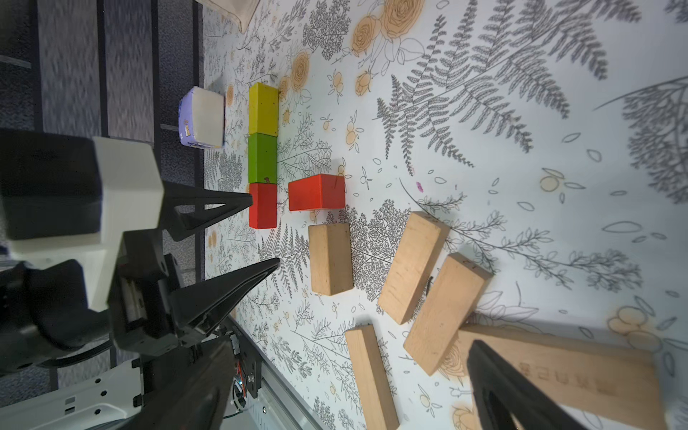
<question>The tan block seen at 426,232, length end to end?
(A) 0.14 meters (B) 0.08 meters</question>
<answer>B</answer>
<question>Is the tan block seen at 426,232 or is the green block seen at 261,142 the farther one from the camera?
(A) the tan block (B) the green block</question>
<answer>B</answer>
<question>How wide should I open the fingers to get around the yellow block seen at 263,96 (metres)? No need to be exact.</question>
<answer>0.04 meters</answer>
